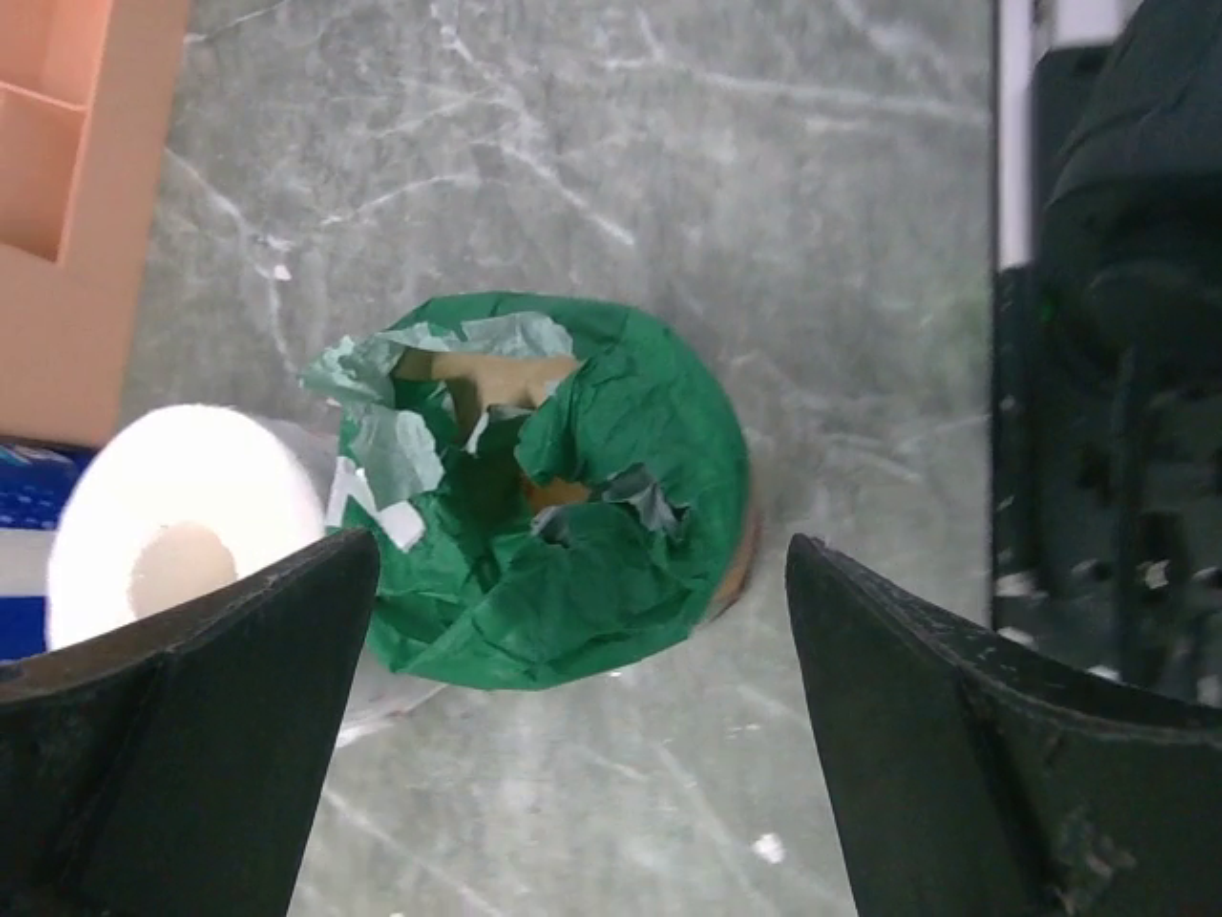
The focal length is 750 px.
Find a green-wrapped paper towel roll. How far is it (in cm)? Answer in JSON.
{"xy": [596, 409], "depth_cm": 17.2}
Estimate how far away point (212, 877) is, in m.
0.09
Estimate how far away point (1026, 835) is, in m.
0.07
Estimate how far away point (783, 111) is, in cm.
30.4
